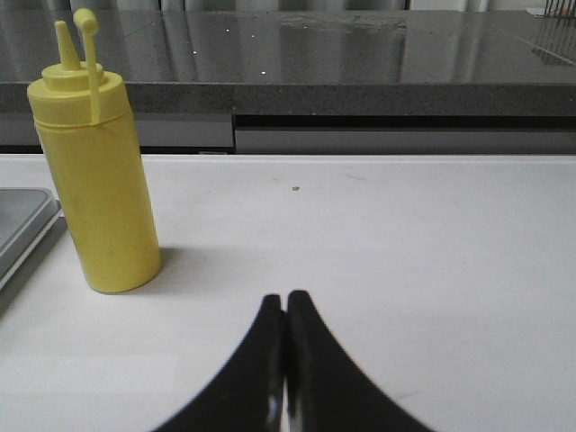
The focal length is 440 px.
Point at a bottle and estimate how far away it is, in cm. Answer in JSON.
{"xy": [78, 99], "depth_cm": 27.9}
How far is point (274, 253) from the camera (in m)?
0.405
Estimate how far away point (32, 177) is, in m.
0.538
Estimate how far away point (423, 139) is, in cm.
58.1
